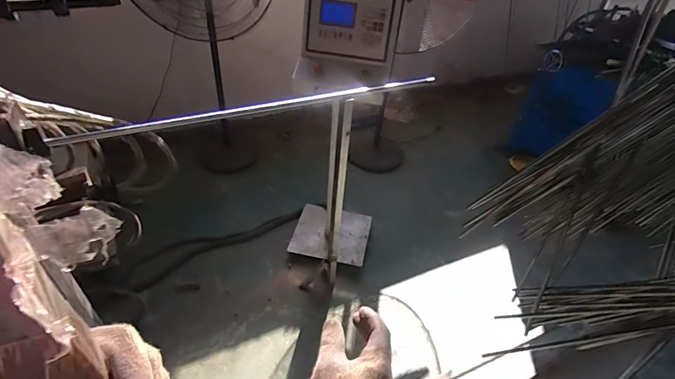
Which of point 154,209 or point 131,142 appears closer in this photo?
point 131,142

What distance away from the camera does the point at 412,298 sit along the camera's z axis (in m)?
1.801

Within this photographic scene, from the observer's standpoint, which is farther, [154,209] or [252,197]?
[252,197]

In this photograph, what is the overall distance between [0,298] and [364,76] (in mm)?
1351

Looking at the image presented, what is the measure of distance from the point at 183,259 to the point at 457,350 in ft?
4.517

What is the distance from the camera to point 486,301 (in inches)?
70.75

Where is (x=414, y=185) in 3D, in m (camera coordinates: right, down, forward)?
(0.510, -0.028, 2.453)

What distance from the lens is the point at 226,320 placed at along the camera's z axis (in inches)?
66.33

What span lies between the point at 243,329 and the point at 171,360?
0.299m

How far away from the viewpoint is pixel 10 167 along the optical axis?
0.135 metres

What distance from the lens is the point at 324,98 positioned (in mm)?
1185

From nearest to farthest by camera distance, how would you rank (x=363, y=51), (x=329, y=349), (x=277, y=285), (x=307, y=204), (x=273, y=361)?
(x=329, y=349) < (x=363, y=51) < (x=273, y=361) < (x=277, y=285) < (x=307, y=204)

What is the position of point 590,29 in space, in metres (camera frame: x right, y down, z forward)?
(1.458, -0.922, 2.144)

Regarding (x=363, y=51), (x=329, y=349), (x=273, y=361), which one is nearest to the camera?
(x=329, y=349)

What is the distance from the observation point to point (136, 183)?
1.655 metres

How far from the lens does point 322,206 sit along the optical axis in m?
2.152

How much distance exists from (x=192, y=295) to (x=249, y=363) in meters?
0.456

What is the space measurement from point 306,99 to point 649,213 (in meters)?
1.270

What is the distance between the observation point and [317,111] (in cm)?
257.4

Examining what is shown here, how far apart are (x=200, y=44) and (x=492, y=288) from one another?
1965mm

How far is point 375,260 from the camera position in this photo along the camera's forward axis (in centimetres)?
205.3

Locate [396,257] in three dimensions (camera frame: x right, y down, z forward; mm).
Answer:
(331, 382, 2083)

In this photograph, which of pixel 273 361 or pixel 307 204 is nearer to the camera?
pixel 273 361
